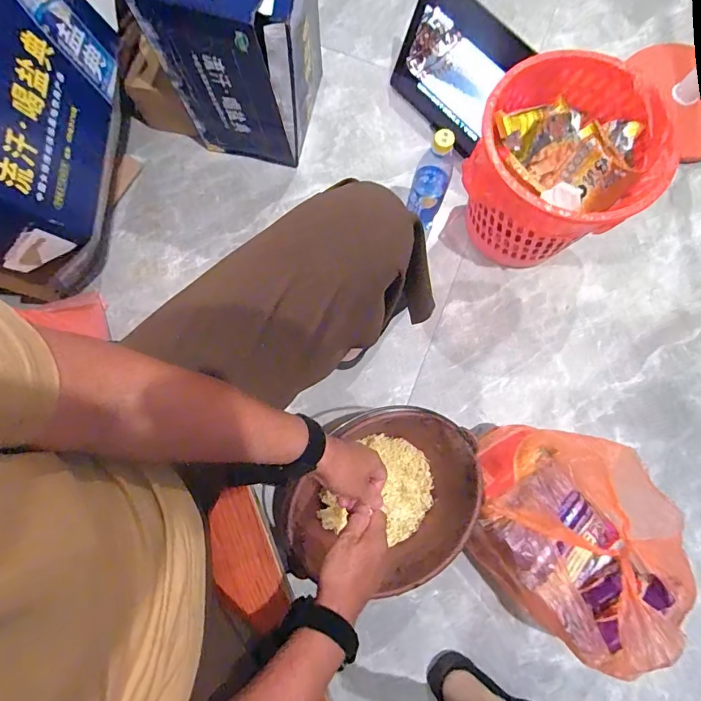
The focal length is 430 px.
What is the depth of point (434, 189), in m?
0.73
